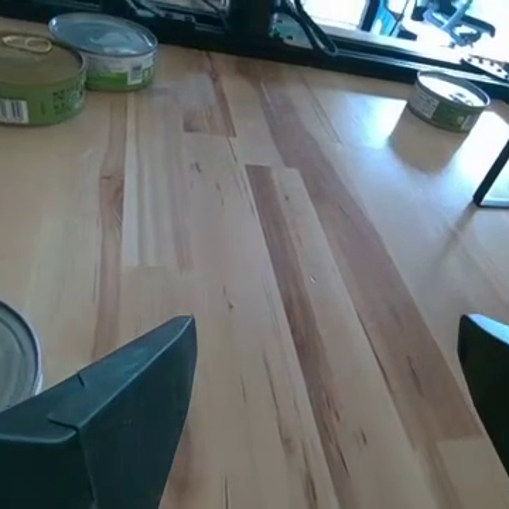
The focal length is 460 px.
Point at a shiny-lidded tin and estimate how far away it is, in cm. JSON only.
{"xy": [448, 101], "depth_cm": 49.4}
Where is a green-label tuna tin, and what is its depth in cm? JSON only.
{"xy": [19, 71], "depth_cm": 31.4}
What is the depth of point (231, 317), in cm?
24.6
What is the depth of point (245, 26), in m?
0.511
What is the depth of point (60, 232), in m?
0.258
